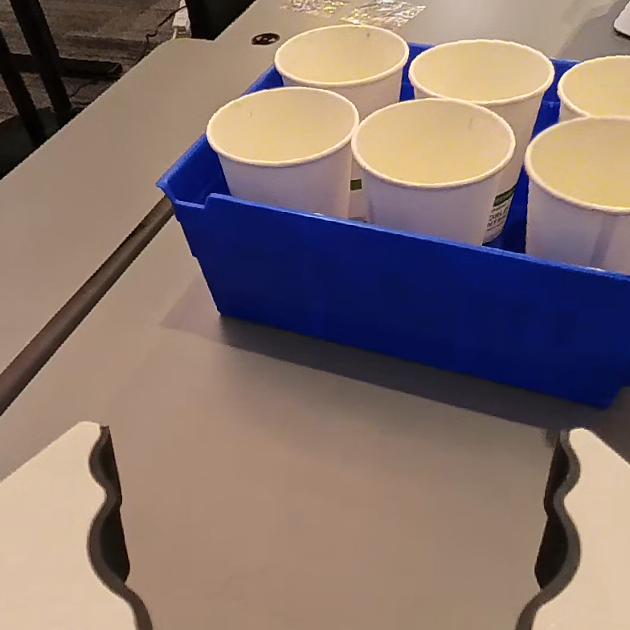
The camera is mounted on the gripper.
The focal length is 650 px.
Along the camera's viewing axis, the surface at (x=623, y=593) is 7.7 centimetres out.
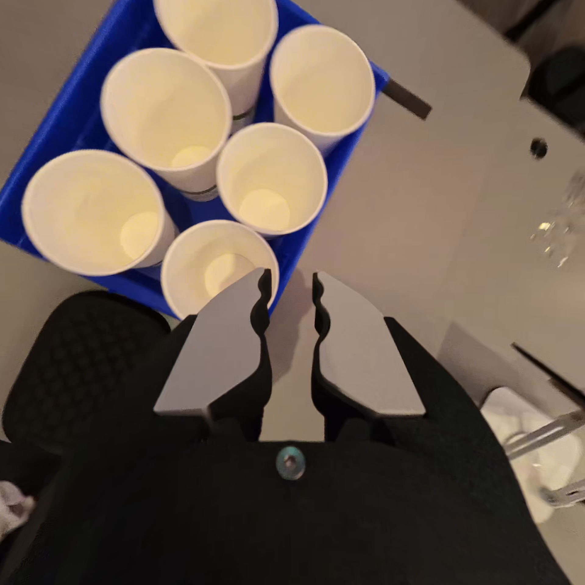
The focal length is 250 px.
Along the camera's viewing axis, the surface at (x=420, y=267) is 35.2 centimetres out.
